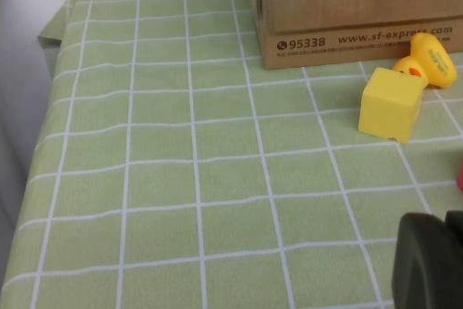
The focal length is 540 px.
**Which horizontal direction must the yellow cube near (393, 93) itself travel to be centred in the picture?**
left

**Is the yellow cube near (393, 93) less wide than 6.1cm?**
yes

